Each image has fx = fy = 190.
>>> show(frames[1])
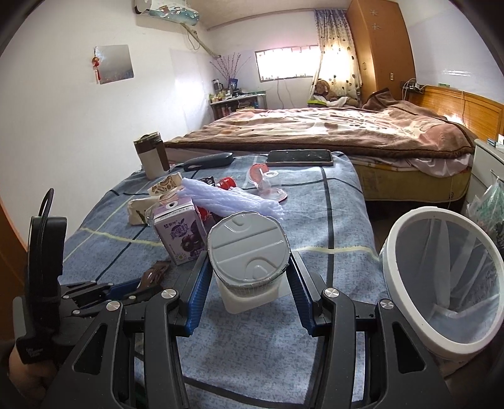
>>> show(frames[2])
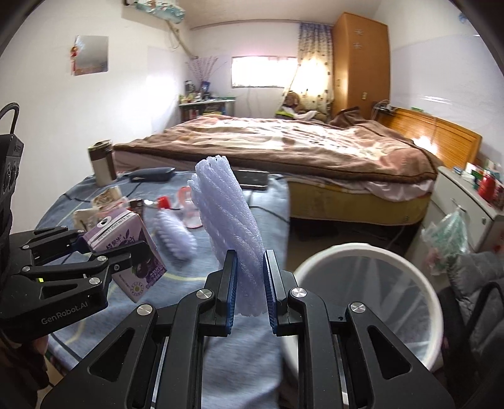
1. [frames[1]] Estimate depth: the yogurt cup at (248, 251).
0.11 m
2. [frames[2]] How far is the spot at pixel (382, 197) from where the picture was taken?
0.70 m
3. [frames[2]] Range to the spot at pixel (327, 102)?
2.35 m
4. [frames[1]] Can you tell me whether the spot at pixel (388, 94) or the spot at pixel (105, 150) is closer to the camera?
The spot at pixel (105, 150)
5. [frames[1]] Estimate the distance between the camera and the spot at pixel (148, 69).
1.37 m
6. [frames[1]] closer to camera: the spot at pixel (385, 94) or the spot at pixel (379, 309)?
The spot at pixel (379, 309)
